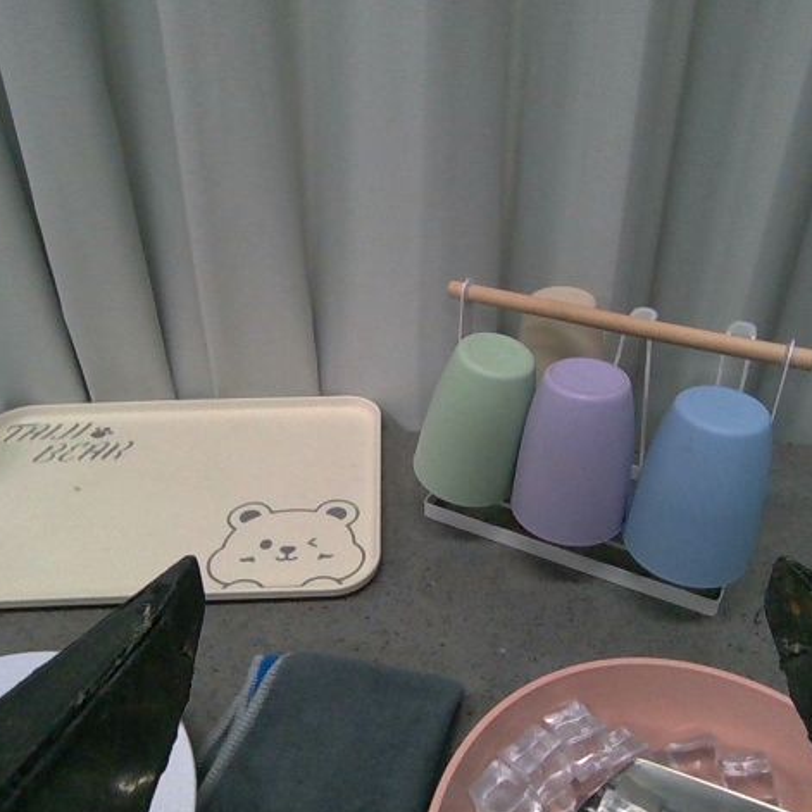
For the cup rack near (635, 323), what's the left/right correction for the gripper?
Right by 141 mm

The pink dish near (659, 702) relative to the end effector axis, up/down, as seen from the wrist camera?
Down by 205 mm

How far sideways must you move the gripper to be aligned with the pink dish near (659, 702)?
Right by 107 mm

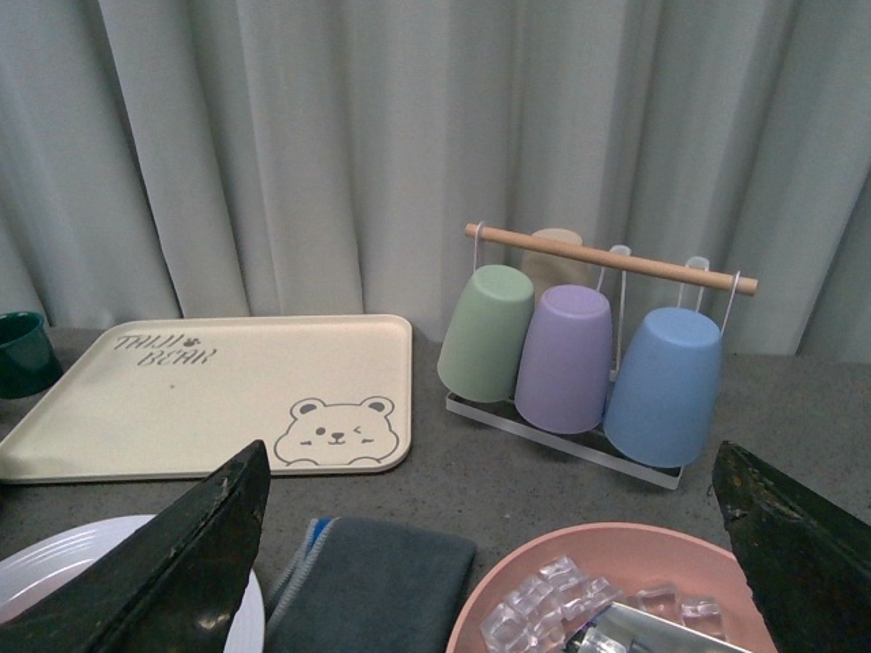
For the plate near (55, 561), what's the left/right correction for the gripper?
Left by 276 mm

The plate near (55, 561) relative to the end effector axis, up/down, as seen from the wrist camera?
Down by 257 mm

